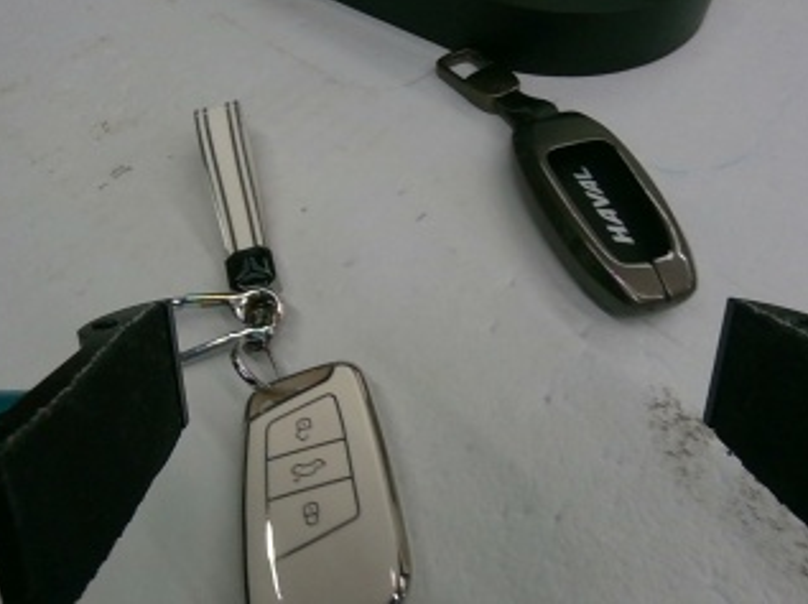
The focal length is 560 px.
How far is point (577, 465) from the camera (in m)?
0.152
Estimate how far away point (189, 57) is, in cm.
27.2
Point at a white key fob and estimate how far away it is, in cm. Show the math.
Position in the image: (327, 533)
Edges: (245, 484), (391, 484)
Span in pixels = 391 - 245 = 146 px
True span ≈ 3.6 cm
Depth = focal length * true span / span in pixels = 560 * 3.6 / 146 = 13.8 cm
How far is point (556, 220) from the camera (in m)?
0.187
